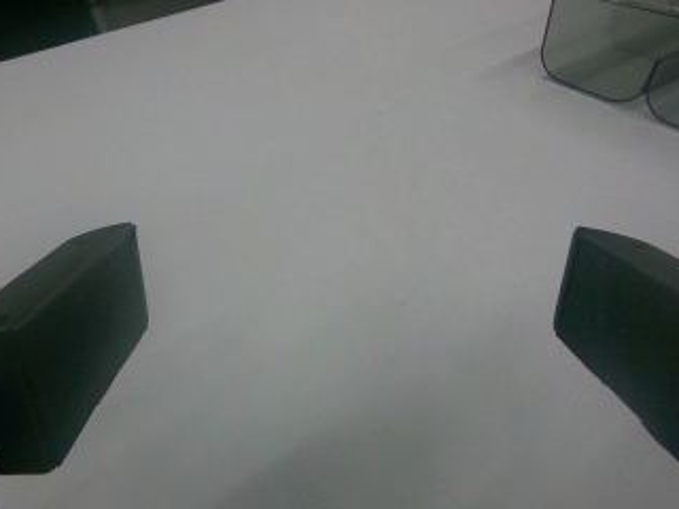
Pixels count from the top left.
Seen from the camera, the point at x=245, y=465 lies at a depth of 0.115m.
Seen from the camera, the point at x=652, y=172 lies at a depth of 0.199m.
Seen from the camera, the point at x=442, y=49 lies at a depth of 0.304m.
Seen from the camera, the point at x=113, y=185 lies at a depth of 0.209m.
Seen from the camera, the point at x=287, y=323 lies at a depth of 0.148m.
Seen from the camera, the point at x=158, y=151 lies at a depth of 0.230m.
